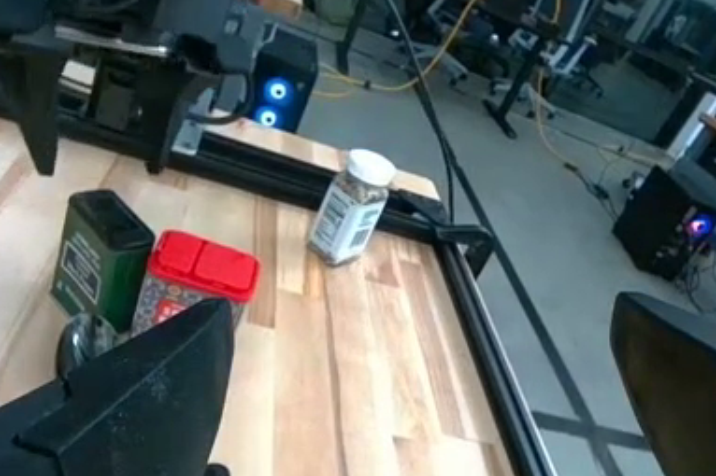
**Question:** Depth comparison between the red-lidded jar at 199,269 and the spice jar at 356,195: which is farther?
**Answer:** the spice jar

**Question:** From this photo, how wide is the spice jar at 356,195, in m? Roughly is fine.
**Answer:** 0.05m

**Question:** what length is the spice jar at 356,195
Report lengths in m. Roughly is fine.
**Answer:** 0.11m

